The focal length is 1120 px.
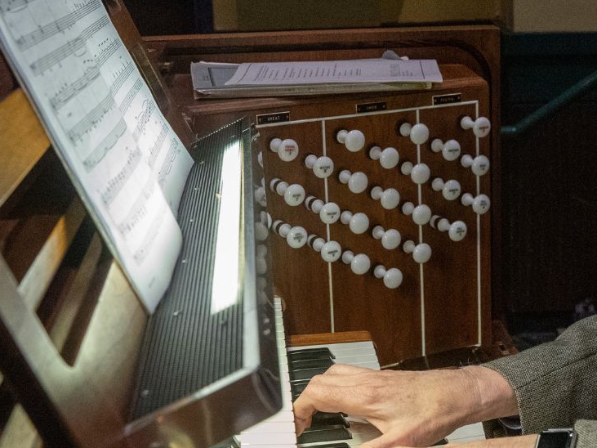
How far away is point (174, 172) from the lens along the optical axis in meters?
1.36

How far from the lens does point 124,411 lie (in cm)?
87

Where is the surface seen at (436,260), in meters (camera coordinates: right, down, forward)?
(0.29, 0.08, 2.34)

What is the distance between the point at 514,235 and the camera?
405 cm

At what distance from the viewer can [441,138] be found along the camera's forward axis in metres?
2.29

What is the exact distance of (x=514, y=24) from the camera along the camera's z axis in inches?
153

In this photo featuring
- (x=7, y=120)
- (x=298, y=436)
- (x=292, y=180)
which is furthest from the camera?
(x=292, y=180)

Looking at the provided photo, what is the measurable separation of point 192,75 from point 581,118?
2068mm

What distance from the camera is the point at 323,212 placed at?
2.21 m

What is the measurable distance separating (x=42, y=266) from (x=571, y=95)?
2.55m

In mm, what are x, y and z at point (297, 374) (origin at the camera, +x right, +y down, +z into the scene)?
(1, 211, 1583)

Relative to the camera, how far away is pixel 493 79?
256 centimetres

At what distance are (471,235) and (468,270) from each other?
2.9 inches

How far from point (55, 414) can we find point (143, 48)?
1.05 metres

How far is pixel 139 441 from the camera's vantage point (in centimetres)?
83

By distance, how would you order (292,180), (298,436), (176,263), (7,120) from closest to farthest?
(7,120) → (176,263) → (298,436) → (292,180)

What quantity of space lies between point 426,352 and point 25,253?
1471 mm

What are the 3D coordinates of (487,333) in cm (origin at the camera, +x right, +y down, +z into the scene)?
(41, 24, 239)

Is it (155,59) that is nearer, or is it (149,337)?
(149,337)

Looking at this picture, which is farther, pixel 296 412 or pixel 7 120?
pixel 296 412

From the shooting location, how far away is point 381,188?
2.26 m

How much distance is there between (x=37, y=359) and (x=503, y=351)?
1820mm

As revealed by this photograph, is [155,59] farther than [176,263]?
Yes
